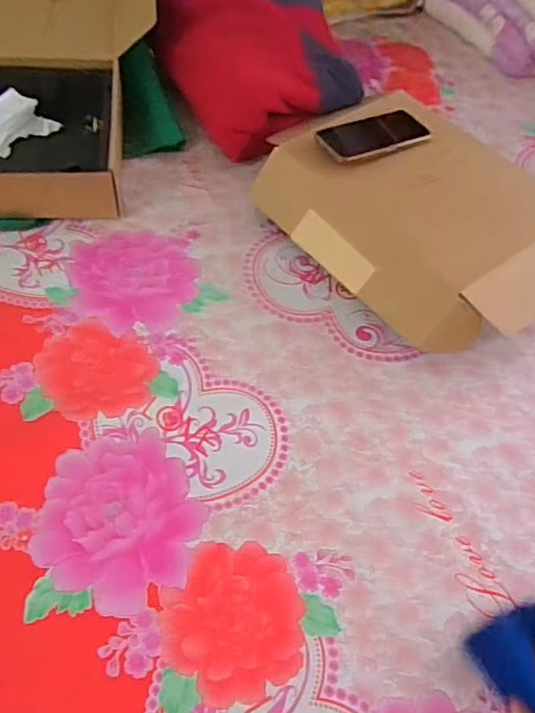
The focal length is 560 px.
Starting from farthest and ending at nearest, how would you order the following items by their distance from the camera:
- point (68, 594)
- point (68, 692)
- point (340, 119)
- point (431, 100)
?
point (431, 100) → point (340, 119) → point (68, 594) → point (68, 692)

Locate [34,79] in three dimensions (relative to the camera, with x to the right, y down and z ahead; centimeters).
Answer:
(-35.0, -40.7, 88.8)

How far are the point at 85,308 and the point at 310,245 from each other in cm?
31.3

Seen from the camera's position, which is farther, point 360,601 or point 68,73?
point 68,73

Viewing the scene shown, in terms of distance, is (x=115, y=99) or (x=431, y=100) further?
(x=431, y=100)

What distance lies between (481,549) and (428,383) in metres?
0.213

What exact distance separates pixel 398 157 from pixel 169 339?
0.389 metres

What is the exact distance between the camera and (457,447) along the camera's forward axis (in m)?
0.656

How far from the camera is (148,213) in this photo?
0.845 m

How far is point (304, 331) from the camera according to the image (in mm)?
744

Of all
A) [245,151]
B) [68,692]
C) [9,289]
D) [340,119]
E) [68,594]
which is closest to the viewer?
[68,692]

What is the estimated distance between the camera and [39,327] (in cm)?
71.2

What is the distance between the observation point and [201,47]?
920 millimetres

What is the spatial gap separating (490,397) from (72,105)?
2.433 feet

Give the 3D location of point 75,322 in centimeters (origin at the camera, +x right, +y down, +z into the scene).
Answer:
(-24.7, -4.0, 72.6)

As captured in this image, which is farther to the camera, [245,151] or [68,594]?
[245,151]

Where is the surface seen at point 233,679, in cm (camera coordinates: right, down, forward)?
(-3.2, 30.4, 49.5)

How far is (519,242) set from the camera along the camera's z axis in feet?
2.363

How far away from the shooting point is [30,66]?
34.89 inches

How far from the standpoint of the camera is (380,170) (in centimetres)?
78.8

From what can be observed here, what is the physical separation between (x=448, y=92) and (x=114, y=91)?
58.9cm

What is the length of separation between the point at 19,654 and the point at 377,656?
0.340 meters

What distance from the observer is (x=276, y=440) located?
2.119 feet
